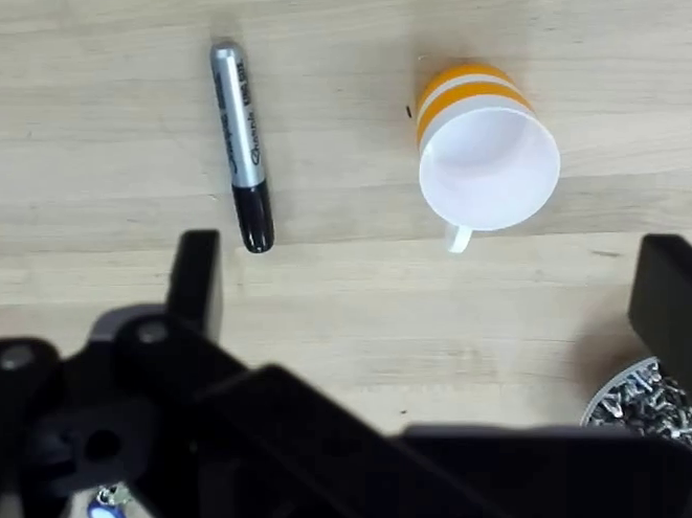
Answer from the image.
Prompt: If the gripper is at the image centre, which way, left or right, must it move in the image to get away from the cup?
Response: Left

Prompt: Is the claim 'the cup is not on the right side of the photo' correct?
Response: No

